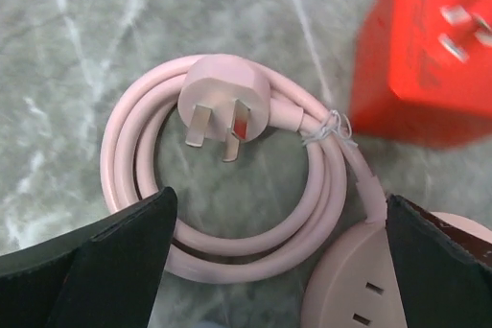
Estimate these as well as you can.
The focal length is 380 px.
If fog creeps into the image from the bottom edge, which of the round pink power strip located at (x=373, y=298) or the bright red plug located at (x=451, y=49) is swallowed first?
The round pink power strip

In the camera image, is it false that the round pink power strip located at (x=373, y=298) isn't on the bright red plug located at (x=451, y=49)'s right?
No

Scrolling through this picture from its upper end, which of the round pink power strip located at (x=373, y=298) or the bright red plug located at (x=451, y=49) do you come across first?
The bright red plug

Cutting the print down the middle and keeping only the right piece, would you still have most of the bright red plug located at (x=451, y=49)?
Yes

